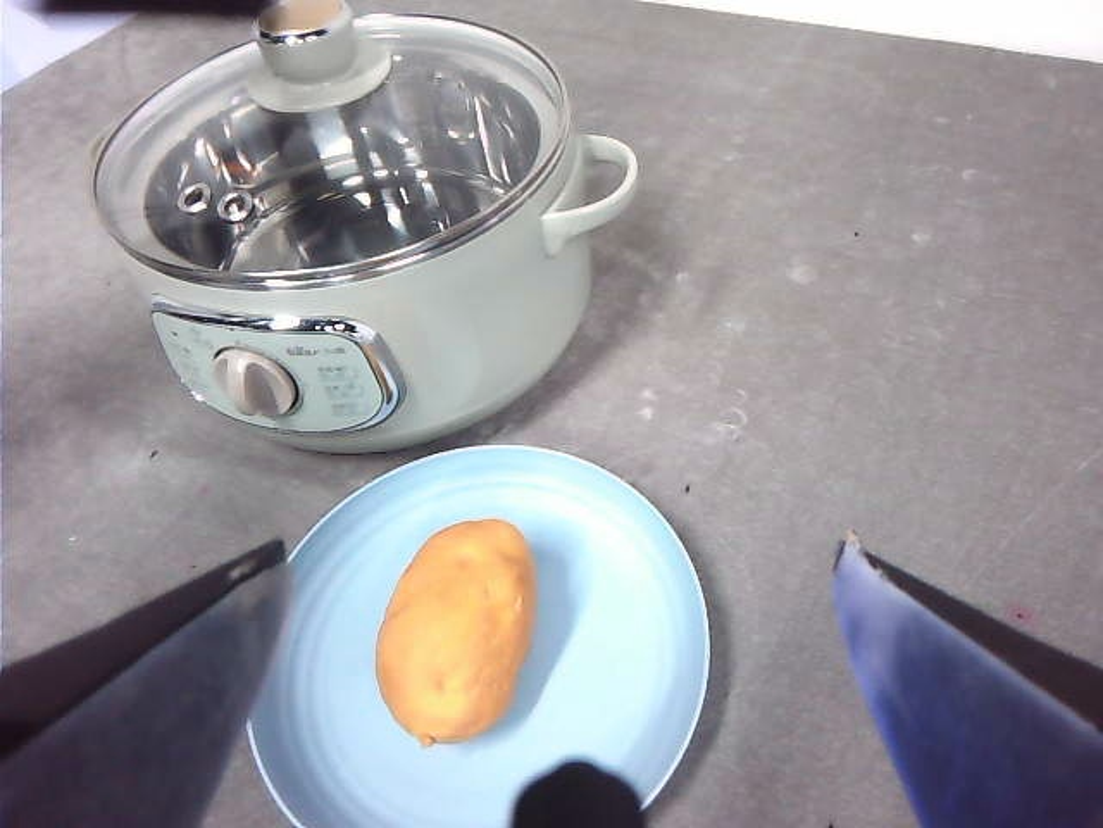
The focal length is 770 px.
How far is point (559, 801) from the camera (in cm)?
31.2
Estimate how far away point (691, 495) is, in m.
0.405
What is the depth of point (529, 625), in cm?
32.9
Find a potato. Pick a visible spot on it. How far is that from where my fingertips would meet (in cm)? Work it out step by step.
Where the fingertips would meet: pixel (564, 561), depth ≈ 13.4 cm
Potato: pixel (457, 627), depth ≈ 30.5 cm
Ahead = object depth - fingertip depth = 30.5 - 13.4 = 17.1 cm
Right of the fingertips ≈ -4.2 cm
Down from the fingertips ≈ 5.9 cm
Total distance = √(ahead² + right² + down²) = √(17.1² + (-4.2)² + 5.9²) = 18.6 cm
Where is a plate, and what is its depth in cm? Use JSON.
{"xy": [641, 589], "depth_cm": 36.6}
